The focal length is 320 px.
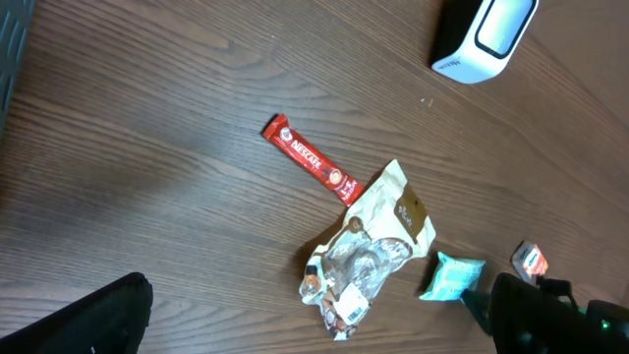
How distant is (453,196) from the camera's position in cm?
51.6

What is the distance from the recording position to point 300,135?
37.9 centimetres

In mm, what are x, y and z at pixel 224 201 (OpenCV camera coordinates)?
(-102, 26, 357)

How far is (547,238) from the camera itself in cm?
65.5

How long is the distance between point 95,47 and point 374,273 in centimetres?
40.3

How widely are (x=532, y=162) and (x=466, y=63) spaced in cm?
30.1

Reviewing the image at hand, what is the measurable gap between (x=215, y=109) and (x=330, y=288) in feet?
0.837

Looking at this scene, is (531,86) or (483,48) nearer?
(483,48)

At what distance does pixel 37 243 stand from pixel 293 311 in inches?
11.08

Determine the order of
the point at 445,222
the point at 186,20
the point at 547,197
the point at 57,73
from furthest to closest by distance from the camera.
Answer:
the point at 547,197 > the point at 445,222 > the point at 186,20 > the point at 57,73

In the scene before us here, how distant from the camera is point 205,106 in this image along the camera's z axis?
1.099 ft

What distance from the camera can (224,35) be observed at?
0.334 meters

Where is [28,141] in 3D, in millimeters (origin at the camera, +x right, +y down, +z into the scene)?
(-250, -32, 275)

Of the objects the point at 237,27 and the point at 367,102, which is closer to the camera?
the point at 237,27

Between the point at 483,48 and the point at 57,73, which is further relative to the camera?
the point at 483,48

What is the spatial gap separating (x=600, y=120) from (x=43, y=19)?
0.950 m

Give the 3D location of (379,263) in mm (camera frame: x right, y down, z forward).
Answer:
(88, 117, 436)

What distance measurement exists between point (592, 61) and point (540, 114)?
195 mm

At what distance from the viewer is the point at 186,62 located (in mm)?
321

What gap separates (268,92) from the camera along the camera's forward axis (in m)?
0.362

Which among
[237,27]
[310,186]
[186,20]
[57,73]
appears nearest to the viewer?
[57,73]

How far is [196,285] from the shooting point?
1.165 feet

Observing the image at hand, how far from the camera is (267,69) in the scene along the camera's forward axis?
358 mm
